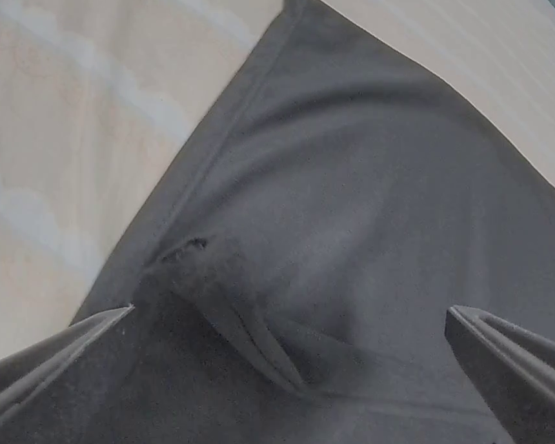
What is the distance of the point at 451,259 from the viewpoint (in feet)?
0.648

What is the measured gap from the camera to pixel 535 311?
22.4 centimetres

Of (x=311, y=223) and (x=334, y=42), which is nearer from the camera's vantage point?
(x=311, y=223)

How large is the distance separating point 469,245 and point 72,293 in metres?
0.227

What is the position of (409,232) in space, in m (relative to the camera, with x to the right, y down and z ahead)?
(0.077, 0.008, 0.189)

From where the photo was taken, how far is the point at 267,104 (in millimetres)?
171

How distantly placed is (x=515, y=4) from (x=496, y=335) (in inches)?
30.01

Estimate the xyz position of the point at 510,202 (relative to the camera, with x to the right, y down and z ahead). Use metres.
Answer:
(0.193, -0.009, 0.242)

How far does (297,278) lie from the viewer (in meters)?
0.154

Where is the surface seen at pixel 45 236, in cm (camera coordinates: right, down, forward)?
(-9.1, 0.9, 11.8)

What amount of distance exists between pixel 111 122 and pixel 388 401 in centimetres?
18.2

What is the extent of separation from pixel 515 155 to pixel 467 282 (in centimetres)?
16.2

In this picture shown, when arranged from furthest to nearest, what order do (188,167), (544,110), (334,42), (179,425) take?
(544,110) → (334,42) → (188,167) → (179,425)

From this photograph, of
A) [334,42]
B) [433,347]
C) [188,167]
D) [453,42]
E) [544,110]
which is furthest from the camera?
[544,110]

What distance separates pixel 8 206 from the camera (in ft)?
0.371

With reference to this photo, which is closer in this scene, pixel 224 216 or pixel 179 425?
pixel 179 425

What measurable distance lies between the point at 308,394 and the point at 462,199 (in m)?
0.165

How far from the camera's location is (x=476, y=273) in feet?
0.679

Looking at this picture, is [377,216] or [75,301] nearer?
[75,301]

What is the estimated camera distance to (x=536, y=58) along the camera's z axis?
428mm

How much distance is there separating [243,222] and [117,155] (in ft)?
0.209

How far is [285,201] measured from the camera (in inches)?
6.40

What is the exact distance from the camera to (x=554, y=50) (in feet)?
1.727
